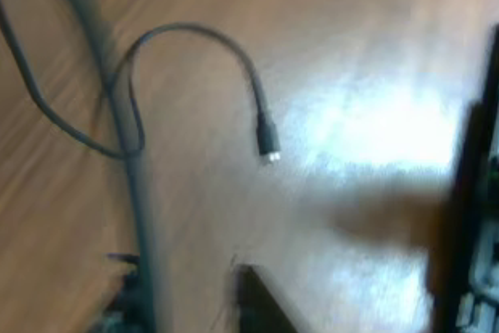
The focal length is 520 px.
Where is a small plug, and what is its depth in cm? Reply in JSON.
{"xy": [266, 135], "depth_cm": 41.6}
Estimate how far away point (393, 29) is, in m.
0.501
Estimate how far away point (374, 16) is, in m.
0.500
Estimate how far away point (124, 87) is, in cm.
39.5
